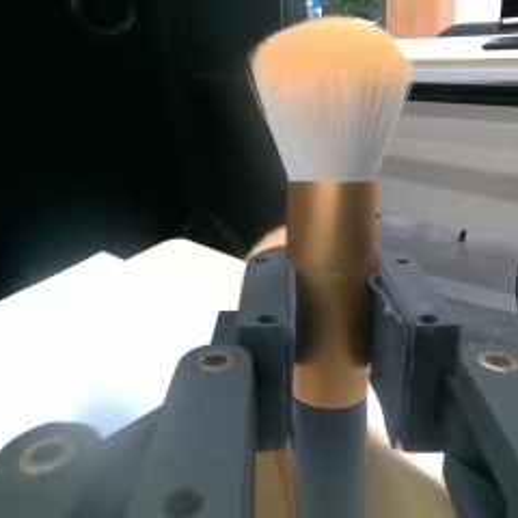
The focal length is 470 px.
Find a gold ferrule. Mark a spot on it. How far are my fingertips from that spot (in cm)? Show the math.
Where the fingertips would meet: pixel (323, 285), depth ≈ 11.2 cm
Gold ferrule: pixel (329, 206), depth ≈ 8.7 cm
Ahead = object depth - fingertip depth = 8.7 - 11.2 = -2.5 cm
Right of the fingertips ≈ -0.1 cm
Down from the fingertips ≈ -1.6 cm
Straight-line distance = sqrt(ahead^2 + right^2 + down^2) = sqrt((-2.5)^2 + (-0.1)^2 + (-1.6)^2) = 3.0 cm
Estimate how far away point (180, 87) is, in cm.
139.8
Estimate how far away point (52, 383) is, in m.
0.362
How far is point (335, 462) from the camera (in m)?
0.093
